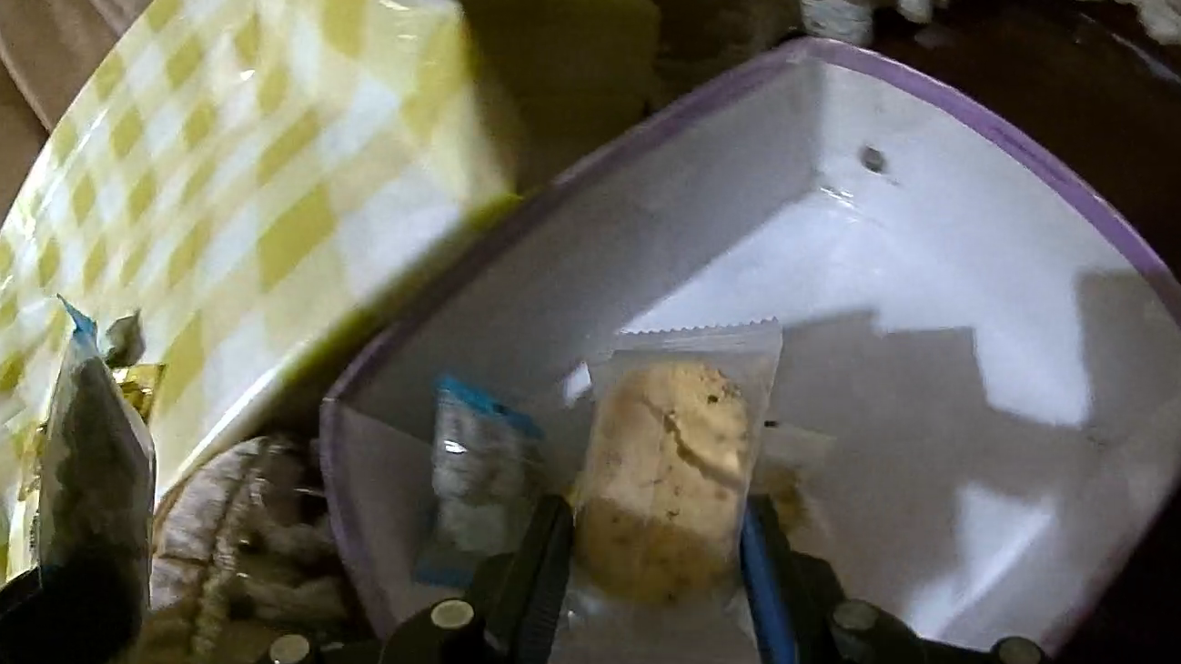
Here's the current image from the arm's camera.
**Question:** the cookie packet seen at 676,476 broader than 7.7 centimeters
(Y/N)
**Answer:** N

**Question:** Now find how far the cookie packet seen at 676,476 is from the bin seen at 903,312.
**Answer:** 21.8 centimeters

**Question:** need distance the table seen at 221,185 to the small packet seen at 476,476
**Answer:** 31.6 centimeters

